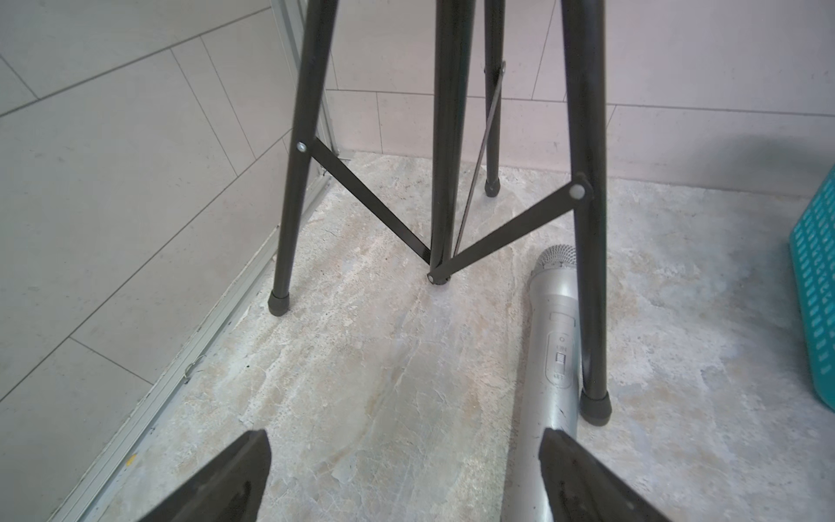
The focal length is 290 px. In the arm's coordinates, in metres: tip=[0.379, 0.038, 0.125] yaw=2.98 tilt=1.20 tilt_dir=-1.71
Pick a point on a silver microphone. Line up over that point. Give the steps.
Silver microphone: at (552, 379)
Spot straight below the gripper: (417, 492)
Gap right in the image ≈ 0.090 m
Gap up in the image ≈ 0.051 m
Image right, in the arm's axes = (cos(yaw), sin(yaw)) = (cos(2.98), sin(2.98)) = (-0.987, 0.161)
Image up, in the arm's axes = (-sin(yaw), cos(yaw)) = (-0.161, -0.987)
Move = gap right × image right + gap up × image up = 0.090 × (-0.987, 0.161) + 0.051 × (-0.161, -0.987) = (-0.097, -0.036) m
New position = tip + move = (0.379, 0.038) + (-0.097, -0.036) = (0.282, 0.002) m
Length of the move = √((-0.097)² + (-0.036)²) = 0.103 m
Lined up already (within 0.02 m)? 0.103 ≥ 0.02, so no
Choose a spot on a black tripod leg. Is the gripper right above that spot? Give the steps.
Black tripod leg: at (320, 18)
Spot straight below the gripper: (417, 492)
Gap right in the image ≈ -0.036 m
Gap up in the image ≈ 0.145 m
Image right, in the arm's axes = (cos(yaw), sin(yaw)) = (cos(2.98), sin(2.98)) = (-0.987, 0.161)
Image up, in the arm's axes = (-sin(yaw), cos(yaw)) = (-0.161, -0.987)
Move = gap right × image right + gap up × image up = -0.036 × (-0.987, 0.161) + 0.145 × (-0.161, -0.987) = (0.012, -0.149) m
New position = tip + move = (0.379, 0.038) + (0.012, -0.149) = (0.391, -0.111) m
Length of the move = √(0.012² + (-0.149)²) = 0.149 m
Lined up (within 0.02 m)? 0.149 ≥ 0.02, so no
